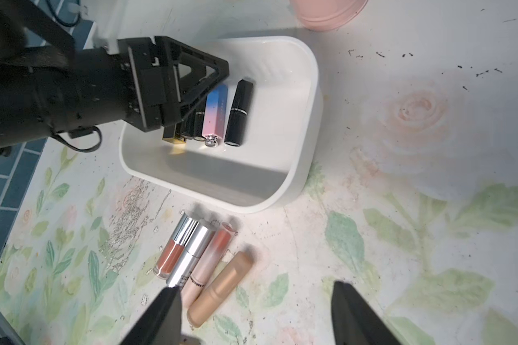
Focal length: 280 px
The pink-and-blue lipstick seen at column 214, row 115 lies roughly 26.9 centimeters from the fingertips.
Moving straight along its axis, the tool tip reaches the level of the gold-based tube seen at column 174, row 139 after 27.7 centimeters.
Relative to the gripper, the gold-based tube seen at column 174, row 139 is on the left.
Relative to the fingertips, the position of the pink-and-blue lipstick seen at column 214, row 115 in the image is higher.
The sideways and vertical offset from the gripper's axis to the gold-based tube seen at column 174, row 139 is 10.6 centimeters to the left and 8.2 centimeters down.
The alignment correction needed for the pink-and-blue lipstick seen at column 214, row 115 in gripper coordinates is 4.7 centimeters to the left and 4.3 centimeters down.
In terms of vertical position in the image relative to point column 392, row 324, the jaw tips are further up.
